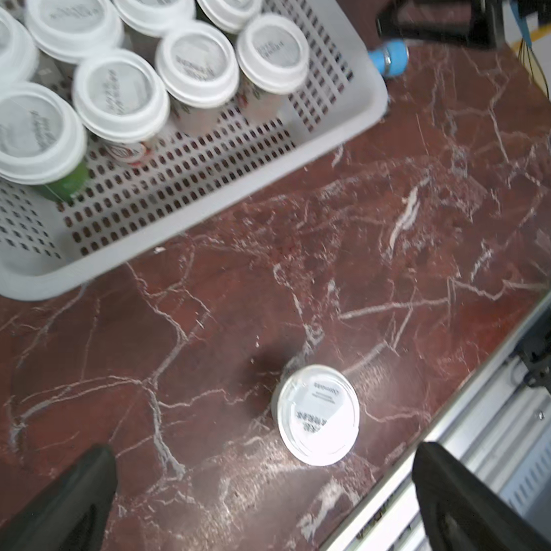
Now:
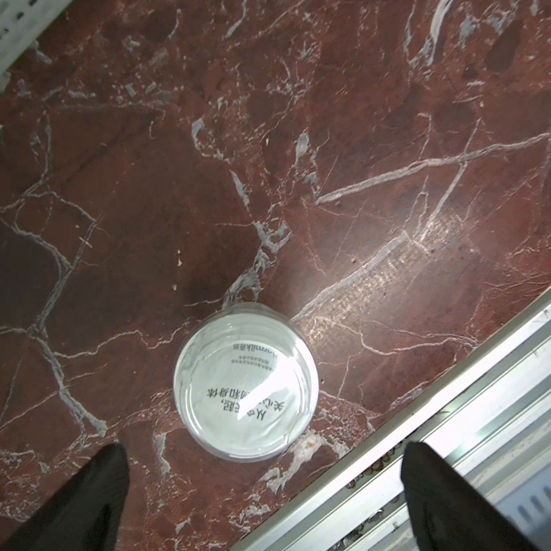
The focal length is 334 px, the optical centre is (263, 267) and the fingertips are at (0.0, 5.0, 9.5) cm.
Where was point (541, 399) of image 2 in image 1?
[472, 458]
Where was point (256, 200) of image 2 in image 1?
[306, 312]
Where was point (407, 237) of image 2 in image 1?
[387, 345]
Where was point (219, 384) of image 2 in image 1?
[303, 409]
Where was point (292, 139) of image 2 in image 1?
[326, 282]
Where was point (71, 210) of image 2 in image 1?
[195, 302]
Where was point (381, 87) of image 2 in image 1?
[369, 264]
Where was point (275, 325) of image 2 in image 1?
[335, 374]
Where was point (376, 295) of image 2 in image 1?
[372, 378]
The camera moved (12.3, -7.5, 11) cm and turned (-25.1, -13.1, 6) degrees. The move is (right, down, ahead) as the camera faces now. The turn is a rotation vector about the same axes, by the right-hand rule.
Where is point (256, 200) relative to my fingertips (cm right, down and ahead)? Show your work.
Match in image 1: (306, 312)
Lens distortion: small
Without the rotation = (306, 312) rotated by (25.1, 13.1, -6) degrees = (389, 150)
Parallax in x = 389 - 256 = 133 px
Pixels from centre = 389 - 263 = 126 px
Depth = (focal length * move right - pixels from centre * move ahead) / parallax = (334 * 12.3 - 126 * 11) / 133 = (4108.2 - 1386) / 133 = 2722.2 / 133 = 20.5 cm
Right of the camera ≈ -0.4 cm
Down from the camera ≈ -3.9 cm
Offset = (right, down, depth) - fingertips = (-0.4, -3.9, 20.5) - (0.0, 5.0, 9.5) = (-0.4, -8.9, 11.0) cm
Between the fingers? no
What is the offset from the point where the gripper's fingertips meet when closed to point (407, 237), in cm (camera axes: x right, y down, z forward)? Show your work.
Match in image 1: (387, 345)
Lens distortion: small
Without the rotation = (387, 345) rotated by (25.1, 13.1, -6) degrees = (486, 176)
Parallax in x = 486 - 407 = 79 px
Pixels from centre = 486 - 263 = 223 px
Depth = (focal length * move right - pixels from centre * move ahead) / parallax = (334 * 12.3 - 223 * 11) / 79 = (4108.2 - 2453) / 79 = 1655.2 / 79 = 21.0 cm
Right of the camera = (x - centre x) * depth / focal length = (407 - 263) * 21.0 / 334 = 9.1 cm
Down from the camera = (y - centre y) * depth / focal length = (237 - 267) * 21.0 / 334 = -1.9 cm
Offset = (right, down, depth) - fingertips = (9.1, -1.9, 21.0) - (0.0, 5.0, 9.5) = (9.1, -6.9, 11.5) cm
Between the fingers? no
